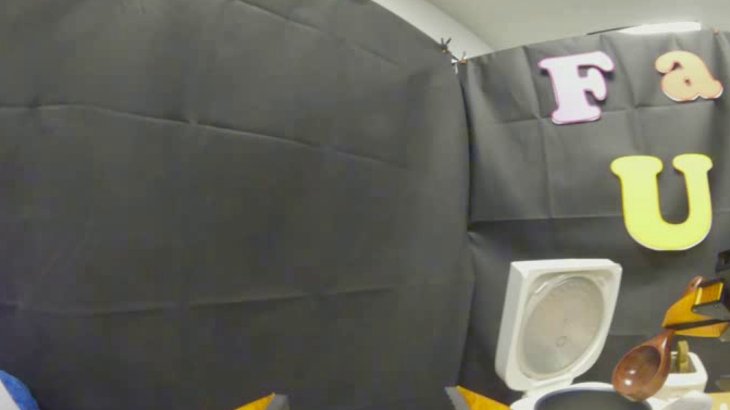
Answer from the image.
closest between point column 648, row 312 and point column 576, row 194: point column 648, row 312
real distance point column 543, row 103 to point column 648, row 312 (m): 0.906
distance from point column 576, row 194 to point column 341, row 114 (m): 0.795
